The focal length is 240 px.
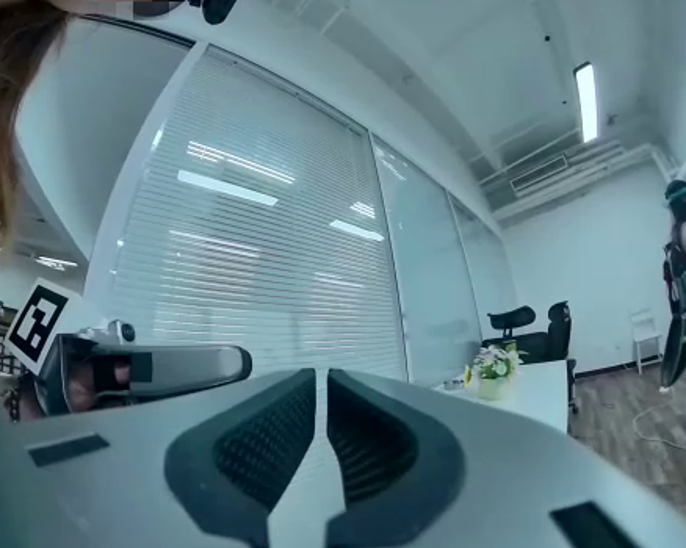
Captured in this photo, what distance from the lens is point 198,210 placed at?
1.975 ft

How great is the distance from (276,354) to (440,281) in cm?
117.0

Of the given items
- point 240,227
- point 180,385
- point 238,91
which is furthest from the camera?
point 238,91

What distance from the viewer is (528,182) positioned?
115.14 inches

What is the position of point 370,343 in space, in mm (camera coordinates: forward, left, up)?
(930, -111, -278)

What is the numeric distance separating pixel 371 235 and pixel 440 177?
1.462 m

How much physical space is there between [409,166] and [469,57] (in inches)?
56.46

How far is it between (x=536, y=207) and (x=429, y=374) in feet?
12.641

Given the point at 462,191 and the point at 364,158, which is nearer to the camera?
the point at 364,158

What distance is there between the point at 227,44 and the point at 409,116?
188.9 centimetres

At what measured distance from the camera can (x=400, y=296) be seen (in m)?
1.103

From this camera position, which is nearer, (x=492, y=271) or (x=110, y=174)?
(x=110, y=174)

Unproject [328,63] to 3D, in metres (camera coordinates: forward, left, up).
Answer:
(1.361, 0.077, 1.553)

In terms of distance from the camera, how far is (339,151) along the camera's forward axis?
115.8 centimetres

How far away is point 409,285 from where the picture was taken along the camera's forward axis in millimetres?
1204

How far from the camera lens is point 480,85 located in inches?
75.52

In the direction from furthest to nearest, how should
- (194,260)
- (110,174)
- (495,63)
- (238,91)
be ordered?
1. (495,63)
2. (110,174)
3. (238,91)
4. (194,260)

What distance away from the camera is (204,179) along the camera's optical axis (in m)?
0.634

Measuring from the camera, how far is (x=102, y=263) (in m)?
0.389

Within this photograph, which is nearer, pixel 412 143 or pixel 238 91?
pixel 238 91

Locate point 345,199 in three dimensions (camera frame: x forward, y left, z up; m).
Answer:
(1.069, -0.014, 0.348)

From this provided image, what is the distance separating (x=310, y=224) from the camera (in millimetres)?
885

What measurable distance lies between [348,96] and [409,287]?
4.404ft
